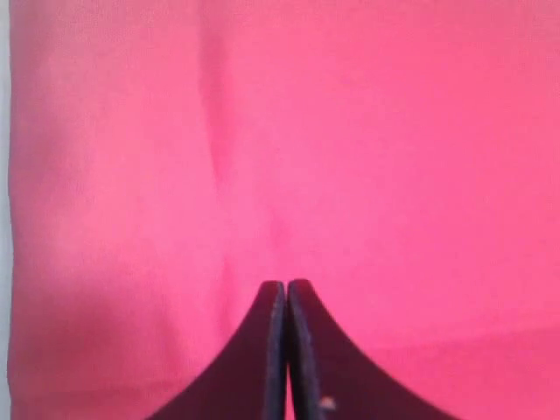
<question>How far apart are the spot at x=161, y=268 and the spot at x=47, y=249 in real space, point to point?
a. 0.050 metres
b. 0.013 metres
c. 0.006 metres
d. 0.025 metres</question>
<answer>a.</answer>
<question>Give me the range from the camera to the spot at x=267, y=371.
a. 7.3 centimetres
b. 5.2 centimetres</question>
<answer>a.</answer>
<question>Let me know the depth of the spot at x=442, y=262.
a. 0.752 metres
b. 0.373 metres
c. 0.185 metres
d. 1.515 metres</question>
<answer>c.</answer>
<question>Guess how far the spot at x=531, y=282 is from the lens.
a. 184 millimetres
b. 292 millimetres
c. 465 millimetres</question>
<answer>a.</answer>
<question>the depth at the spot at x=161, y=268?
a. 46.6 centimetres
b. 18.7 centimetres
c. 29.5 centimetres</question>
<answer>b.</answer>
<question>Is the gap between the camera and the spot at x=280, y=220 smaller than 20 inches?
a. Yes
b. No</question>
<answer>a.</answer>
